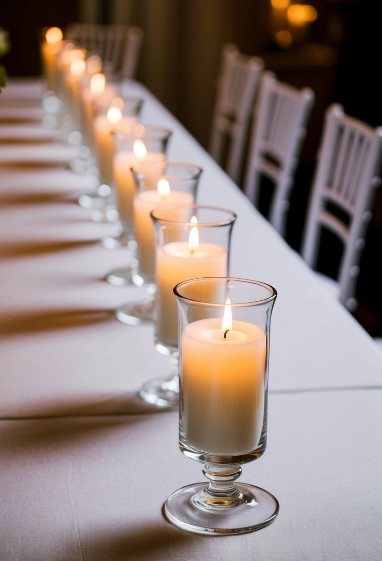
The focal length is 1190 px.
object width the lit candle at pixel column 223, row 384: 0.07 m
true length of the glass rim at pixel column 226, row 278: 0.09 m
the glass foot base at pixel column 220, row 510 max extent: 0.09 m
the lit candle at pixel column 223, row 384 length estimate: 0.12 m
